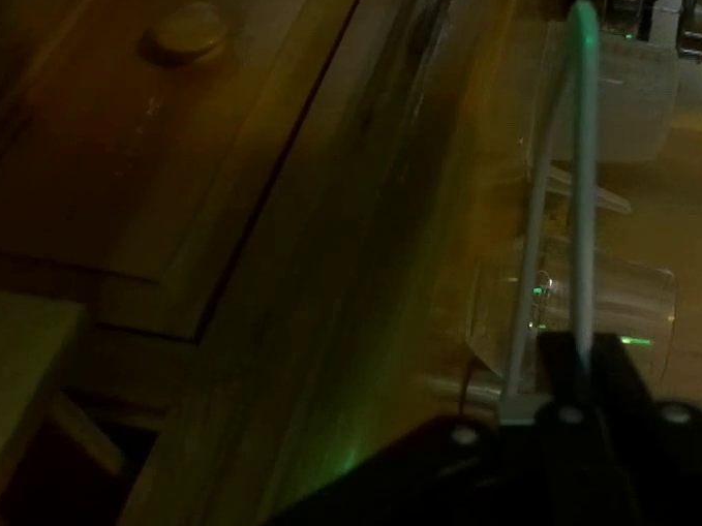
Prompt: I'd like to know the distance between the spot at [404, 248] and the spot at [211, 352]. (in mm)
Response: approx. 105 mm

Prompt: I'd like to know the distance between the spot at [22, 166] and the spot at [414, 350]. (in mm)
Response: approx. 265 mm

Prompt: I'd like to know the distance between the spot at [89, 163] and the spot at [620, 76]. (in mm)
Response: approx. 460 mm

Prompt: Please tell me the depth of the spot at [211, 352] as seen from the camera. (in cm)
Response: approx. 35.4 cm

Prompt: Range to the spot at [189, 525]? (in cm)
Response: approx. 29.5 cm

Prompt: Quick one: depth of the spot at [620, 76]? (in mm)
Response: approx. 663 mm

